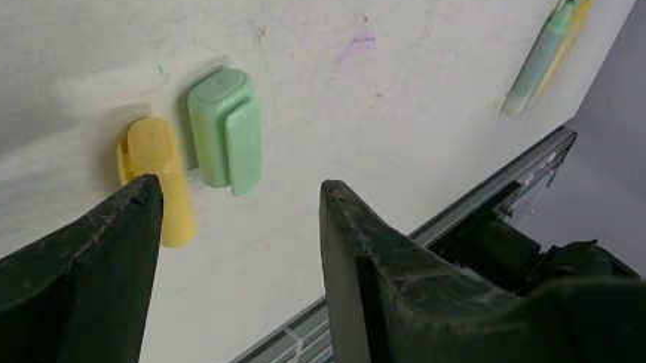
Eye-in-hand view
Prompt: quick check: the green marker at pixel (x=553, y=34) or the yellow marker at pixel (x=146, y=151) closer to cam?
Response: the yellow marker

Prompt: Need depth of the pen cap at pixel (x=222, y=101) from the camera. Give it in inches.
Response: about 7.2 in

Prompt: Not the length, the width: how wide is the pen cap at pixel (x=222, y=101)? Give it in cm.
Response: about 2.2 cm

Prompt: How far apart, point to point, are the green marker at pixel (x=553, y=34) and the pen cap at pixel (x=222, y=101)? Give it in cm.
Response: about 36.0 cm

